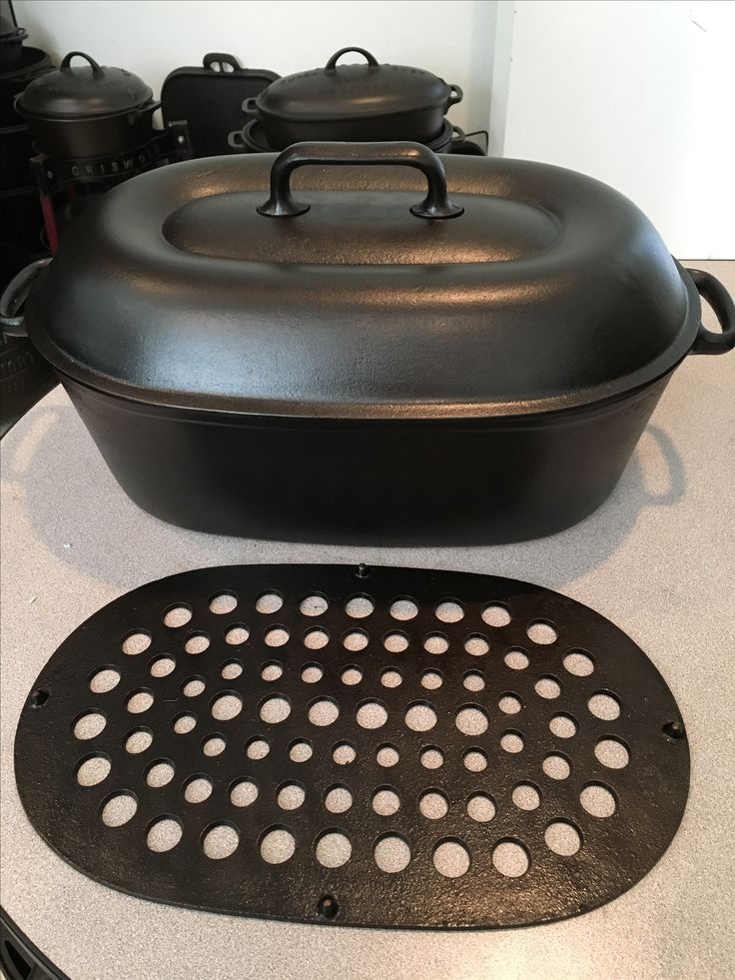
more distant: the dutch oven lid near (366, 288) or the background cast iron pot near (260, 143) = background cast iron pot
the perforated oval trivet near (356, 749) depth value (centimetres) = 60.7
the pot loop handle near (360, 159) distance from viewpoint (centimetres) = 64.3
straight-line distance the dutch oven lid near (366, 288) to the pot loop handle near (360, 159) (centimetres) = 9.4
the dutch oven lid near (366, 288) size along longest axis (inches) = 16.2
